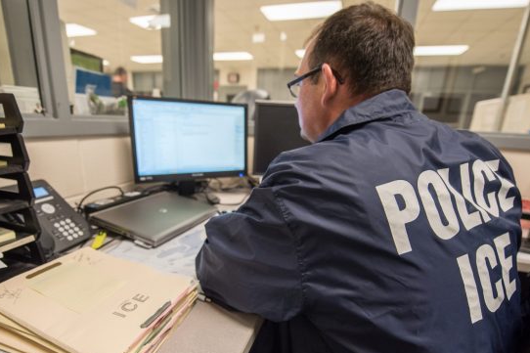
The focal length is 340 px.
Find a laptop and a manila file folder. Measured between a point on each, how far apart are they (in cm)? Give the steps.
Laptop: pixel (154, 217), depth: about 85.3 cm
Manila file folder: pixel (89, 303), depth: about 52.2 cm
Offset in the image plane: about 11.2 cm
Depth offset = 85.3 - 52.2 = 33.1 cm
Distance = sqrt(offset in the image plane^2 + depth offset^2) = sqrt(11.2^2 + 33.1^2) = 34.9 cm
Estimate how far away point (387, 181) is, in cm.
51.1
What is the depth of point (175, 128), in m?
1.015
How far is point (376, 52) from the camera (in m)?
0.653
